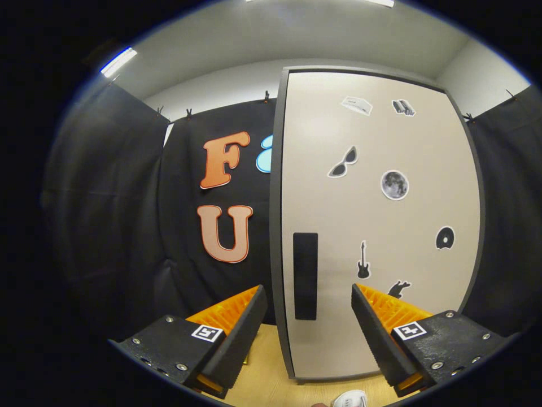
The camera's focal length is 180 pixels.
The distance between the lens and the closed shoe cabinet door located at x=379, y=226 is 8 inches.
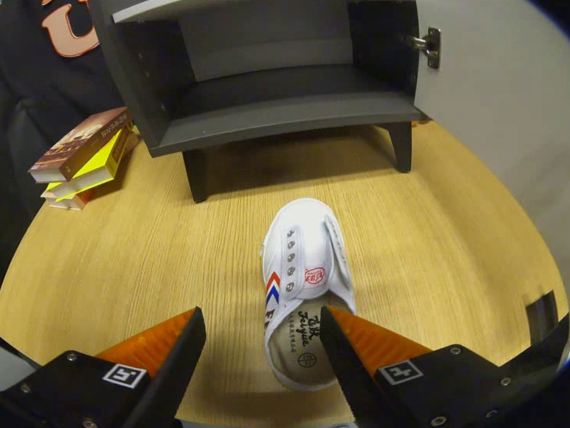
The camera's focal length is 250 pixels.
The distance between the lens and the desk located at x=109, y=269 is 12 inches.
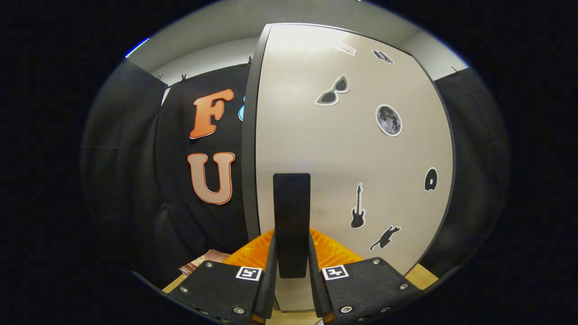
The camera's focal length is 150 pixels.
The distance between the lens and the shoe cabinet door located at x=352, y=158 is 6 inches.
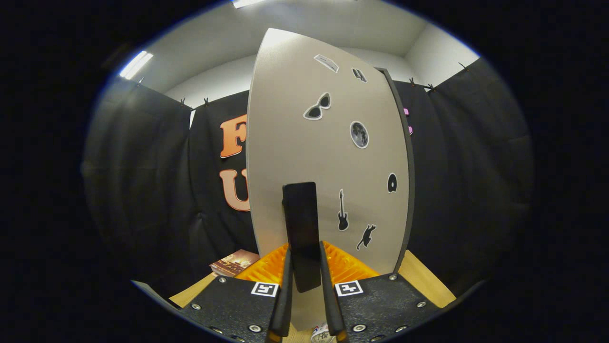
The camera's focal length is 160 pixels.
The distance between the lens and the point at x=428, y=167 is 30 inches.
